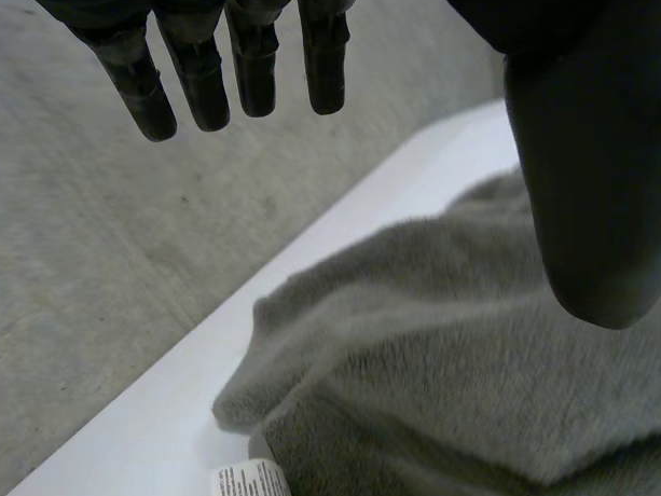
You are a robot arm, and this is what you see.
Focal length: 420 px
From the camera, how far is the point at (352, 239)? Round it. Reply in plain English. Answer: Its depth is about 23in.
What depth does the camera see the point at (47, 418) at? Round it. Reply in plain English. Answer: Looks like 19in.
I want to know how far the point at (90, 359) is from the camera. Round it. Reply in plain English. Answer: Depth: 20in.
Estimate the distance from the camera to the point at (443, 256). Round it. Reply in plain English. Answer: Its depth is about 12in.
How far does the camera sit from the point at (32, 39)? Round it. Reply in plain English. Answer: 19in or so.
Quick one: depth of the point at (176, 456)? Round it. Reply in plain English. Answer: Close to 14in.
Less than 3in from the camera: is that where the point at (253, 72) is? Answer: Nope.
